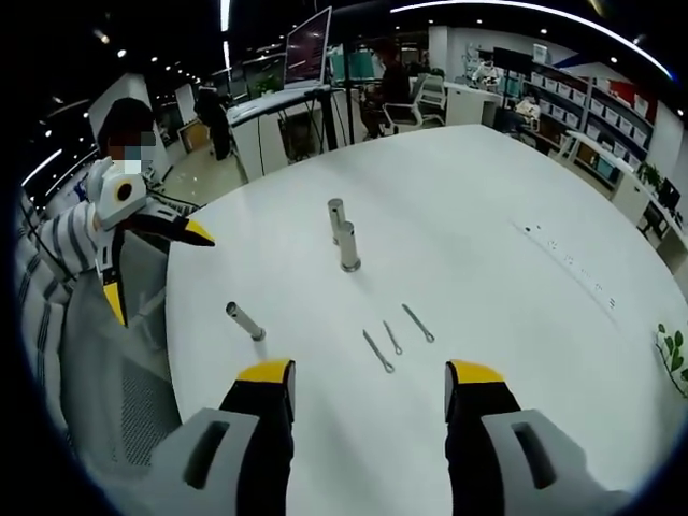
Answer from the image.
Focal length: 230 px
How much distance separates the camera from the surface at column 224, row 247? I need it in millimeters.
Answer: 337 mm.
Give me the range from the camera to the surface at column 524, row 186. I need it in millimeters.
Answer: 415 mm.
So how far away from us is the surface at column 306, row 217 in this picture? I need it in millimeters.
Answer: 366 mm.
quick q: the surface at column 335, row 105 farther from cam than the surface at column 328, row 428? Write 1 for yes and 0 for no.
Answer: 1
Range to the surface at column 284, row 275? I need it in millimeters.
Answer: 290 mm.
Report the depth value at the surface at column 240, row 289. I need it in millimeters.
Answer: 279 mm.
How far is the surface at column 224, row 247 to the surface at column 328, row 428? I need it in millimeters.
Answer: 317 mm.
I'm wondering how far the surface at column 240, row 289 is from the surface at column 335, row 105. I need it in millimeters.
Answer: 1909 mm.
